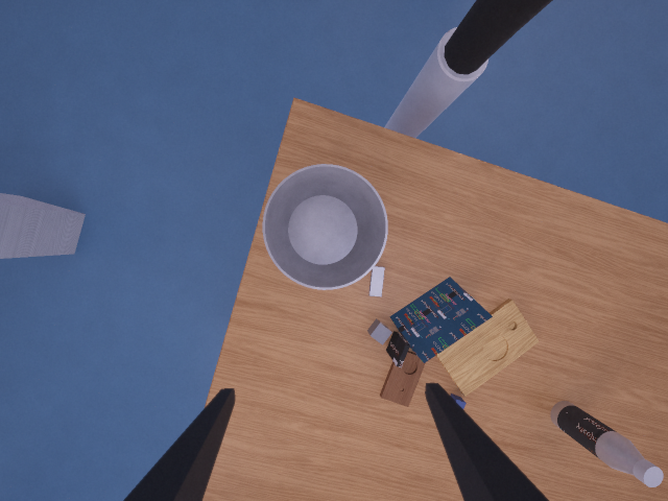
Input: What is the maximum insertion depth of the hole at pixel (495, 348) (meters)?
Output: Approx. 0.004 m
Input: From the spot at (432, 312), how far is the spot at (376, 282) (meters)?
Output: Approx. 0.107 m
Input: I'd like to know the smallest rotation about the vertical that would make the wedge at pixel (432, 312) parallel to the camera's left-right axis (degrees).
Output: Approx. 33 deg
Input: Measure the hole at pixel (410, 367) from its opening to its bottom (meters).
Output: Approx. 0.005 m
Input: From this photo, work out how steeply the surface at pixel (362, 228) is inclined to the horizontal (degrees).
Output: Approx. 71 deg
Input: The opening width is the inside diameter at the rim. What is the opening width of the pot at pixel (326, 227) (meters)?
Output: Approx. 0.158 m
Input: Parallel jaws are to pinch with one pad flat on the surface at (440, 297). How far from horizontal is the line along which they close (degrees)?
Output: Approx. 42 deg
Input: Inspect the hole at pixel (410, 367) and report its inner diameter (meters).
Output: Approx. 0.026 m
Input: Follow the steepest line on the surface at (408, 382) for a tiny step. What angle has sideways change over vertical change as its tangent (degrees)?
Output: Approx. 89 deg
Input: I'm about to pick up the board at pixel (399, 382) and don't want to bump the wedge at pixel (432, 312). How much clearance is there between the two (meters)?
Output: Approx. 0.008 m
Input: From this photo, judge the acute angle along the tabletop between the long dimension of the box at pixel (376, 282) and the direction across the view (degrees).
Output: Approx. 84 deg
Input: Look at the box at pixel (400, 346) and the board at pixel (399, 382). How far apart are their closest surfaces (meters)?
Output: Approx. 0.011 m
